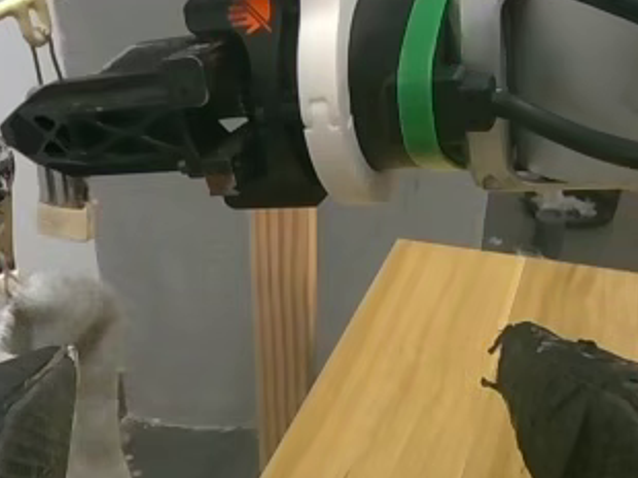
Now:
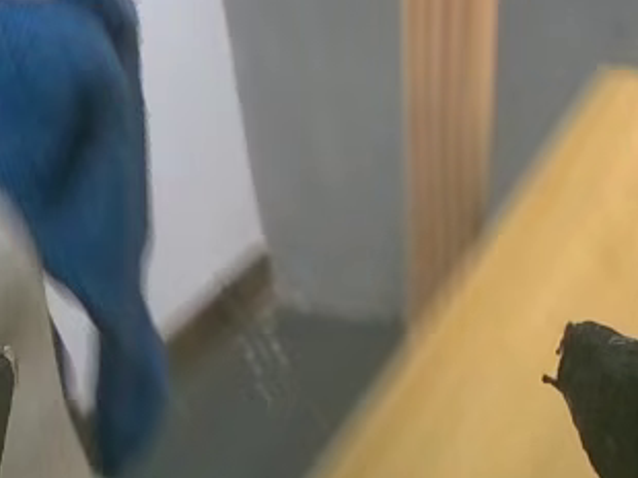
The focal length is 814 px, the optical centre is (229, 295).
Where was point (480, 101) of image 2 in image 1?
[309, 265]
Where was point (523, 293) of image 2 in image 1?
[346, 409]
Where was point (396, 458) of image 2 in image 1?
out of view
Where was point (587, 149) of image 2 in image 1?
[386, 299]
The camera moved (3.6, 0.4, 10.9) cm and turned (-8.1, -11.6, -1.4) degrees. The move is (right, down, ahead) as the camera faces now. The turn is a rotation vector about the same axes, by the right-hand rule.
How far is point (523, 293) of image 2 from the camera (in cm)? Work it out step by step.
Same point in image 1: (346, 409)
Lens distortion: small
Corrected for the turn = (346, 409) rotated by (8.1, 11.6, 1.4) degrees = (518, 301)
Disparity in y = 301 - 293 = 8 px, too small to triangulate
Depth by eye ≈ 32.0 cm
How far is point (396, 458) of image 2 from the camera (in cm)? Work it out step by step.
Same point in image 1: out of view, so can't triangulate
Depth by eye ≈ 27.1 cm
